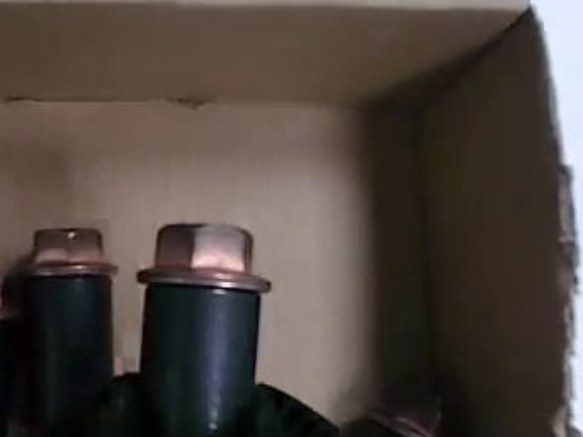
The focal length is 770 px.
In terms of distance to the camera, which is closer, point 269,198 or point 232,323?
point 232,323

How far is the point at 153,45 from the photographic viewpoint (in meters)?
0.148

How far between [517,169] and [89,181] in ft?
0.291

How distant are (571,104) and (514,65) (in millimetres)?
45

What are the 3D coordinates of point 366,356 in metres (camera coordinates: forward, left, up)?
(0.180, -0.017, -0.032)

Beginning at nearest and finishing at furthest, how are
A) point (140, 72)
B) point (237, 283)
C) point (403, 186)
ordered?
point (237, 283) < point (140, 72) < point (403, 186)

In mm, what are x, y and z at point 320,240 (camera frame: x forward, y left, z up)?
(181, -7, -5)

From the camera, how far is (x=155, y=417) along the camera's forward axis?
0.117 metres

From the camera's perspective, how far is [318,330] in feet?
0.585

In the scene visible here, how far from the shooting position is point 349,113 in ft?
0.610

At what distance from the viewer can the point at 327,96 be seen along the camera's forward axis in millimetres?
180

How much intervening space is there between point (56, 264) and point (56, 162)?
0.098ft

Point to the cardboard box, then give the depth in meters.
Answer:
[87,39], 0.143 meters

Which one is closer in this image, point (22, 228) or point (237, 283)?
point (237, 283)

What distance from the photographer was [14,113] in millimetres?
166

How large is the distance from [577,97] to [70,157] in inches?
4.79

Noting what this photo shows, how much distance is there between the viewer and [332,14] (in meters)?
0.146

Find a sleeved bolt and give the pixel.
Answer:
(198, 378)

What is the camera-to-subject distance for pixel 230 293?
0.120m
